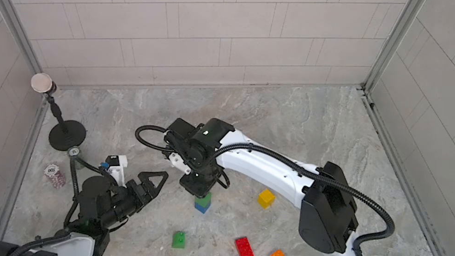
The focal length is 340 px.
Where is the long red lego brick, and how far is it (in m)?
(243, 246), 0.831 m
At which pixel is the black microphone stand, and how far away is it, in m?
(69, 135), 1.060 m
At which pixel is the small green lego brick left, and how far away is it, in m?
(178, 240), 0.846 m
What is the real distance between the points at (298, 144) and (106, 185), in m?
0.623
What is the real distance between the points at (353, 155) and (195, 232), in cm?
53.2
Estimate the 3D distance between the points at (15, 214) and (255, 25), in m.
0.874
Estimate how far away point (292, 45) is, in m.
1.121
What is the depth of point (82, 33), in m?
1.076
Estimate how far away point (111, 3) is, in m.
1.001
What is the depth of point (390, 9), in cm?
101.7
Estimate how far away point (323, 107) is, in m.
1.158
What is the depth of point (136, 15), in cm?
103.1
